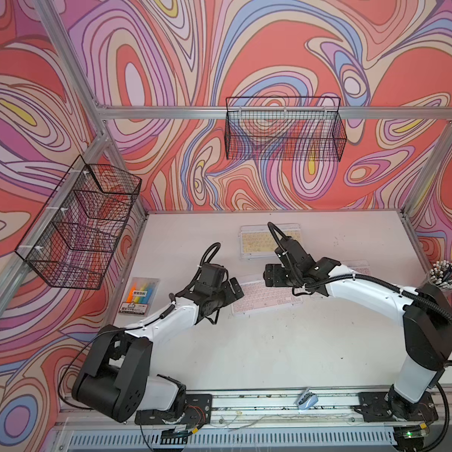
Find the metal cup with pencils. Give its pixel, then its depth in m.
(448, 274), 0.846 m
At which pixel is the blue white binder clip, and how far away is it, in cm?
(308, 399), 74.9 cm
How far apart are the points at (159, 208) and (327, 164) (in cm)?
76.1
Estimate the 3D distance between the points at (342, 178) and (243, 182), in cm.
41.0
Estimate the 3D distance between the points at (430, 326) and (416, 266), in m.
0.68
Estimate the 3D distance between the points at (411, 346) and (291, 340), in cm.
44.4
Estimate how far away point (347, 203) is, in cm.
124.6
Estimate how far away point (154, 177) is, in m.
1.13
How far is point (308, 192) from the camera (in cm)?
119.5
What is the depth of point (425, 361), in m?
0.49
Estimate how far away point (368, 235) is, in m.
1.15
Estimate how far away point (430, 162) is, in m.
1.06
